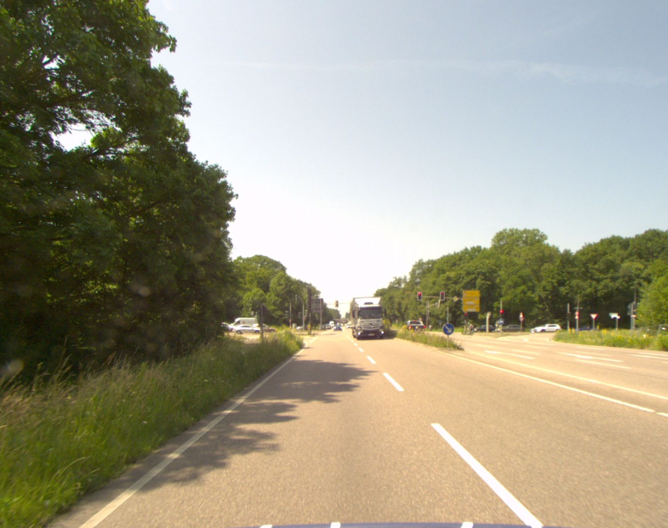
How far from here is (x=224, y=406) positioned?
24.8 feet

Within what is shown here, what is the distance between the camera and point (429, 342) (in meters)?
21.9

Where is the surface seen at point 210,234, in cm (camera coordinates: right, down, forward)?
(-371, -83, 1208)

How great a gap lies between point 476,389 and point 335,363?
23.8 ft

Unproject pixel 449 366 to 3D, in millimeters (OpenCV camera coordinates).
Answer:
(4178, 3699, 13731)

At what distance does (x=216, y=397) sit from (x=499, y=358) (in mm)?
13184

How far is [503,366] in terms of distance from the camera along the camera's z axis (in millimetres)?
13203

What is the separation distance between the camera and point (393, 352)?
67.5 ft

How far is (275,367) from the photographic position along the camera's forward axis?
46.1 feet

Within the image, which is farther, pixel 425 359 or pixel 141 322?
pixel 141 322

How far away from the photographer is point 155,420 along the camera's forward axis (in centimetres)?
553

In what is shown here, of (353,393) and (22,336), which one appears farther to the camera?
(22,336)

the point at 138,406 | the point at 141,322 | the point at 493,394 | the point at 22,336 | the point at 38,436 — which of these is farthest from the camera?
the point at 141,322

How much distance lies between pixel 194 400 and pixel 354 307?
30481 millimetres

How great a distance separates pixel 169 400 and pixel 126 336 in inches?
428

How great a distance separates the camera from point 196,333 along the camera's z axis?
2438 centimetres

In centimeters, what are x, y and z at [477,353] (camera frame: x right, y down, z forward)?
(726, 452, 1920)

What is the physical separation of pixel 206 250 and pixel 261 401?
6.05 m

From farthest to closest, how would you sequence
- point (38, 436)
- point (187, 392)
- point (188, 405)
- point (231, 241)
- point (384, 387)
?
point (231, 241) > point (384, 387) > point (187, 392) > point (188, 405) > point (38, 436)

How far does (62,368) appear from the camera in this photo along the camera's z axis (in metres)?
12.6

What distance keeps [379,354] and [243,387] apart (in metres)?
11.1

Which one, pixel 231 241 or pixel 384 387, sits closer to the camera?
pixel 384 387

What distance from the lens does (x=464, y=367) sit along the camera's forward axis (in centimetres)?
1318
